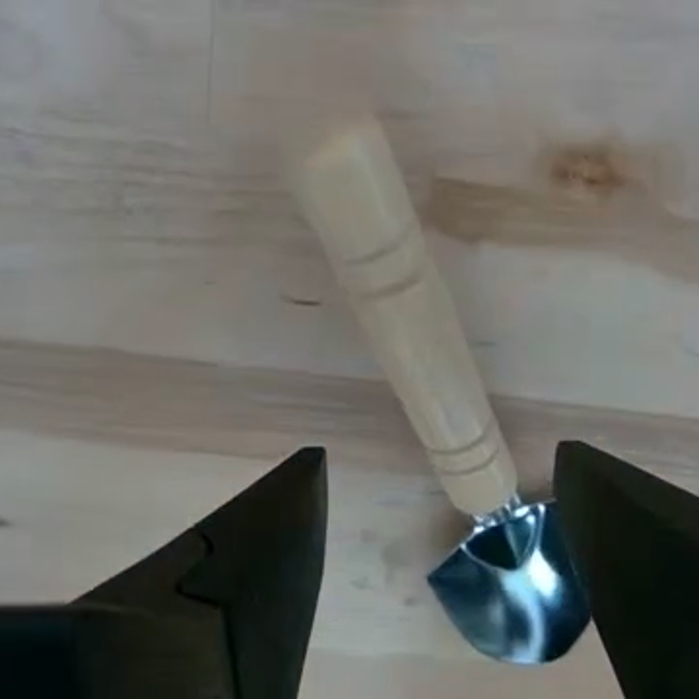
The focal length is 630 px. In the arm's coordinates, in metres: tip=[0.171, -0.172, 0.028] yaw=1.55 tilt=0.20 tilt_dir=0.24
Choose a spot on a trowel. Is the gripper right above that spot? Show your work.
Trowel: pixel (422, 416)
Where the gripper would land: (419, 382)
Error right in the image ≈ 0.000 m
Error up in the image ≈ -0.009 m
Image right, in the arm's axes = (cos(yaw), sin(yaw)) = (cos(1.55), sin(1.55)) = (0.021, 1.000)
Image up, in the arm's axes = (-sin(yaw), cos(yaw)) = (-1.000, 0.021)
Move = error right · image right + error up · image up = 0.000 · (0.021, 1.000) + (-0.009) · (-1.000, 0.021) = (0.009, 0.000) m
Target = tip + move = (0.171, -0.172) + (0.009, 0.000) = (0.180, -0.172) m
Length of the move = √(0.009² + 0.000²) = 0.009 m
Lined up (within 0.02 m)? 0.009 < 0.02, so yes
